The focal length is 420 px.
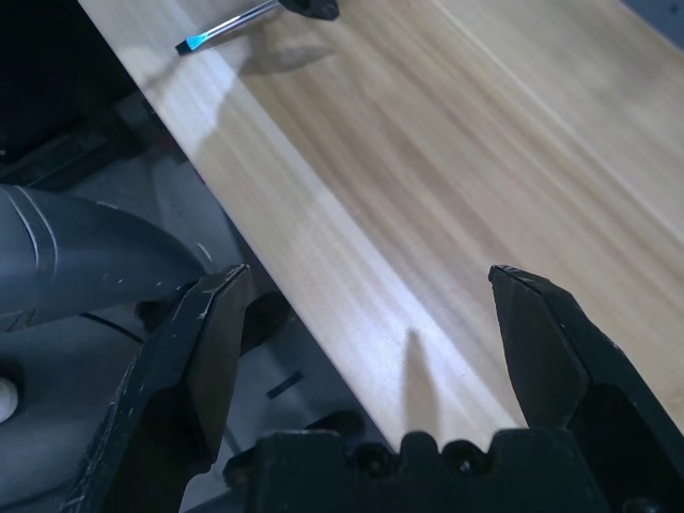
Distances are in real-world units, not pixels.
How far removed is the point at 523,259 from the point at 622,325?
57 millimetres

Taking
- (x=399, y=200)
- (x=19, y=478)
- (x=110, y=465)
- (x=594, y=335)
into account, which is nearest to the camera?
(x=110, y=465)

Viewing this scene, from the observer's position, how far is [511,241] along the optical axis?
0.226 m

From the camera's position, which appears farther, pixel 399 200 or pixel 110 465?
pixel 399 200

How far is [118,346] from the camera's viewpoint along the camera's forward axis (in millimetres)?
836

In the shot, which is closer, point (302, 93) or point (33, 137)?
point (302, 93)

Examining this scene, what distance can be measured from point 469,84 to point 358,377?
18.4 cm

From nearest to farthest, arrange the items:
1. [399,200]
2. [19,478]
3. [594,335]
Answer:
[594,335]
[399,200]
[19,478]

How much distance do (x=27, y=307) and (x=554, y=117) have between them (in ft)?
1.203

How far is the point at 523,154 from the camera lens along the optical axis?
0.790 feet

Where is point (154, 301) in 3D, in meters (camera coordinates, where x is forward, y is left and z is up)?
(0.429, 0.188, -0.048)

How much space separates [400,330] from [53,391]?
2.853 feet

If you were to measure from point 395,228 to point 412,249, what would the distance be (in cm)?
1.5

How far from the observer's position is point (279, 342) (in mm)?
767

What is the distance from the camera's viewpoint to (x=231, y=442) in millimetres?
717

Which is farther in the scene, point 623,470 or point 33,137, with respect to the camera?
point 33,137

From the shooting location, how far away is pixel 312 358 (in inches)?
29.73

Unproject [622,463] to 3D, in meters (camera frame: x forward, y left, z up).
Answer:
(0.072, -0.049, -0.036)

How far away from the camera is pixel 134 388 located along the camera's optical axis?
0.255 feet

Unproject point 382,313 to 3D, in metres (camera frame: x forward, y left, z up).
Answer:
(0.216, -0.022, -0.030)

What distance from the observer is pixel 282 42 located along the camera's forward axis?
0.270 meters

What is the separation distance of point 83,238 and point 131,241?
0.053 m

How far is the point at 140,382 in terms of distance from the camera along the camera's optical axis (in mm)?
79
